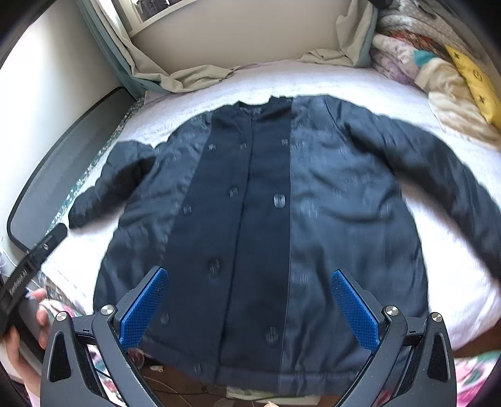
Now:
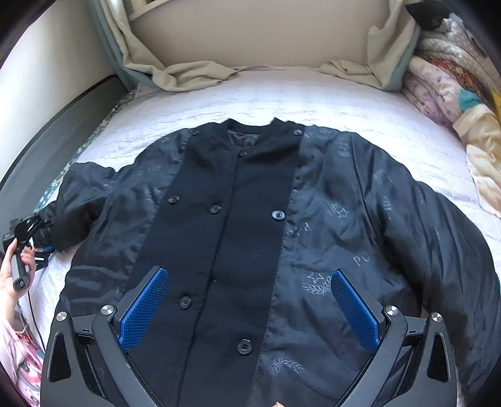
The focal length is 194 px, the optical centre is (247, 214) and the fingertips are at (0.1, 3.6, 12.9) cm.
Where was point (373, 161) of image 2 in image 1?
[341, 106]
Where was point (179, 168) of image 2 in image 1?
[210, 133]
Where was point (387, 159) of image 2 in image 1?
[351, 104]
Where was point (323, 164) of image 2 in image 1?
[308, 113]
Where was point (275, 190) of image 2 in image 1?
[279, 134]
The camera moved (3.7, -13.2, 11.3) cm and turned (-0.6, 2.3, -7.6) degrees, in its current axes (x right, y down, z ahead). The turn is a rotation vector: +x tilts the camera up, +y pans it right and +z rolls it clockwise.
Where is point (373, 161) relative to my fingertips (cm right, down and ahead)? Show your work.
In image 1: (341, 106)
Lens distortion: too large to triangulate
Depth by eye ≈ 22.6 cm
Right of the camera ≈ 17.8 cm
Down from the camera ≈ -7.6 cm
Offset = (right, down, depth) - fingertips = (17.8, -7.6, 22.6) - (0.1, 3.6, 12.9) = (17.7, -11.2, 9.7) cm
If I closed now, would that point be between the fingertips? no
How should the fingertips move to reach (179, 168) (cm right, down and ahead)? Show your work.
In image 1: (210, 133)
Lens distortion: too large to triangulate
Depth by eye ≈ 31.0 cm
Right of the camera ≈ -11.6 cm
Down from the camera ≈ -7.9 cm
Offset = (right, down, depth) - fingertips = (-11.6, -7.9, 31.0) - (0.1, 3.6, 12.9) = (-11.7, -11.5, 18.1) cm
If I closed now, would that point be between the fingertips? no
